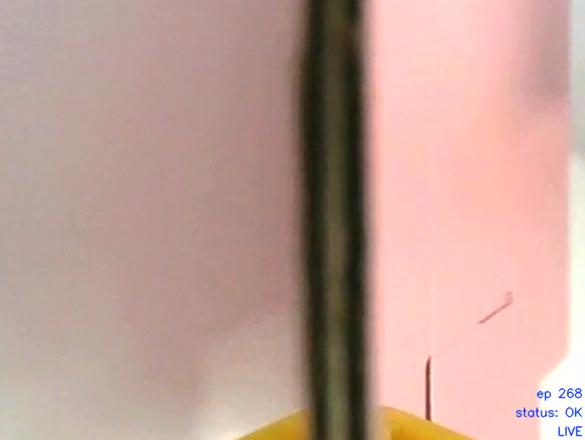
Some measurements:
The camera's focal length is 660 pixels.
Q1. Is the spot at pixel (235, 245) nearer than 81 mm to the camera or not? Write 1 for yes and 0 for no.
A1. 0

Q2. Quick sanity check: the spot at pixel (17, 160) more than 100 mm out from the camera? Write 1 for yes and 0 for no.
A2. 1

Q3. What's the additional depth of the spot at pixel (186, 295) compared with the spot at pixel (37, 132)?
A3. The front-to-back separation from the spot at pixel (37, 132) back to the spot at pixel (186, 295) is 23 mm.

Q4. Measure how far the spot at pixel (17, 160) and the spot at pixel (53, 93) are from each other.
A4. From the spot at pixel (17, 160) to the spot at pixel (53, 93) it is 17 mm.

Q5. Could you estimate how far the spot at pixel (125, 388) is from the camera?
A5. The distance from the camera to the spot at pixel (125, 388) comes out to 156 mm.

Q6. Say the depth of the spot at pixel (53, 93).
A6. The spot at pixel (53, 93) appears at a camera distance of 147 mm.

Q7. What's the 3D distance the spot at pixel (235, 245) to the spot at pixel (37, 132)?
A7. As the crow flies, the spot at pixel (235, 245) to the spot at pixel (37, 132) is 57 mm.

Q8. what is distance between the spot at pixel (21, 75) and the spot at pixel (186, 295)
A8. The direct distance between the spot at pixel (21, 75) and the spot at pixel (186, 295) works out to 63 mm.

